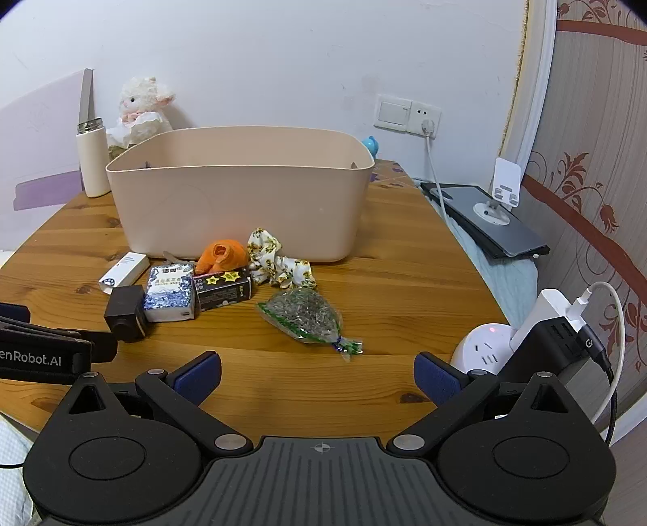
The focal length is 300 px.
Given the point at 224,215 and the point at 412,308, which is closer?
the point at 224,215

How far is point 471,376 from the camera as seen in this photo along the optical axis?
88 millimetres

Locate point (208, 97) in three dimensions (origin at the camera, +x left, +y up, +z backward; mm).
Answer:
(280, 457, -603)

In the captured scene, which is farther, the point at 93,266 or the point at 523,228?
the point at 523,228

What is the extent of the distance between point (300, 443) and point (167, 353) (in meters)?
0.210

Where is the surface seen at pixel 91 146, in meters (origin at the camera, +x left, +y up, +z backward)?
(0.421, 0.248, -0.386)

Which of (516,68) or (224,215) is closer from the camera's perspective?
(224,215)

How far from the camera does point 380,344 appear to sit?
0.258 m

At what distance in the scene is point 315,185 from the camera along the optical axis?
26.4 cm

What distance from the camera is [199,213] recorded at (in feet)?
0.887

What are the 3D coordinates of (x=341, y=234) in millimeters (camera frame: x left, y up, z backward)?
(-19, 50, -309)

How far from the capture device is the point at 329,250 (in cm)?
32.0

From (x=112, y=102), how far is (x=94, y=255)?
58.1 cm

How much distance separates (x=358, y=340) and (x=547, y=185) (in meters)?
0.733

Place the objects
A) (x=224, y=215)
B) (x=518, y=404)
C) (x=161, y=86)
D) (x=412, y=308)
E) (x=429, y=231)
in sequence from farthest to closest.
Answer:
(x=161, y=86) → (x=429, y=231) → (x=412, y=308) → (x=224, y=215) → (x=518, y=404)

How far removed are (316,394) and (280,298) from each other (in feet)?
0.277

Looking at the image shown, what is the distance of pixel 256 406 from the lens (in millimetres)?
201

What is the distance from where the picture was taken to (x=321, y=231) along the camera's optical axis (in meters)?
0.301

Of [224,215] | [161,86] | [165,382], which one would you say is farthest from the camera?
[161,86]

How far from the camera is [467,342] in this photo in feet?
0.741

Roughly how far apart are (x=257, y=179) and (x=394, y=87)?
580 mm

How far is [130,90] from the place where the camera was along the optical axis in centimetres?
47.6

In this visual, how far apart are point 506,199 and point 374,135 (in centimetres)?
36.2
